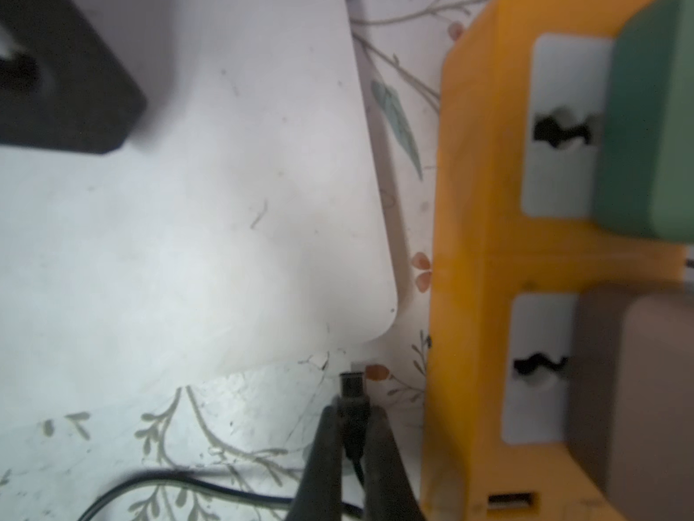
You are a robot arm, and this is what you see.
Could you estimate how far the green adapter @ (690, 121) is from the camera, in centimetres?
About 4.4 cm from the camera.
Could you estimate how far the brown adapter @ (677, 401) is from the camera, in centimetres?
About 4.4 cm from the camera.
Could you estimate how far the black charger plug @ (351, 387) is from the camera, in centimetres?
About 9.4 cm from the camera.
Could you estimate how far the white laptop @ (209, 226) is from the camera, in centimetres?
About 7.6 cm from the camera.
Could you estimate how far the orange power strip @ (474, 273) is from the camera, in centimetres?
About 6.7 cm from the camera.
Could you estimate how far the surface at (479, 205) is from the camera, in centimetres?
About 6.4 cm from the camera.
